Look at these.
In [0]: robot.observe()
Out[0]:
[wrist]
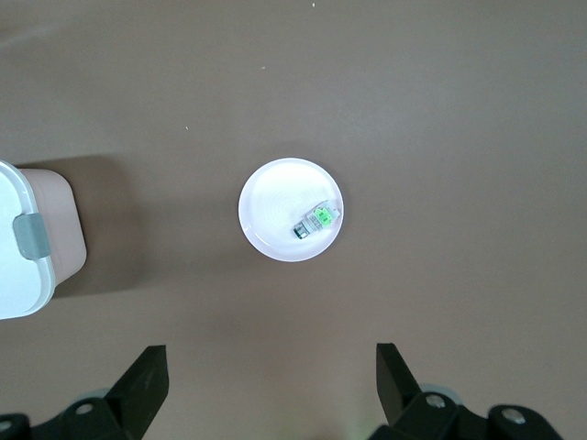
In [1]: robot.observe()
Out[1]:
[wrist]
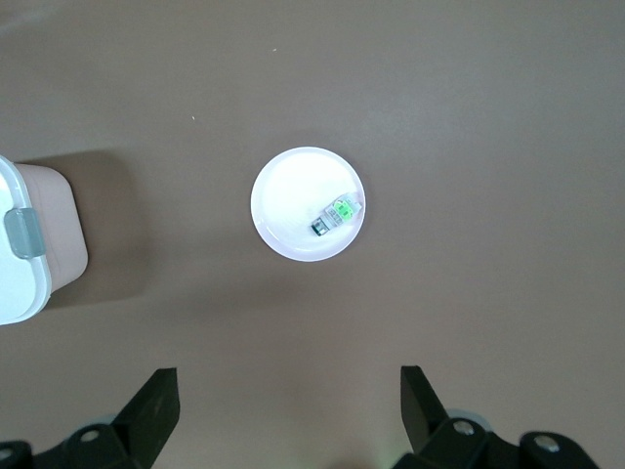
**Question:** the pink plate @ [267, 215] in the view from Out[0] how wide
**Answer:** around 186 millimeters

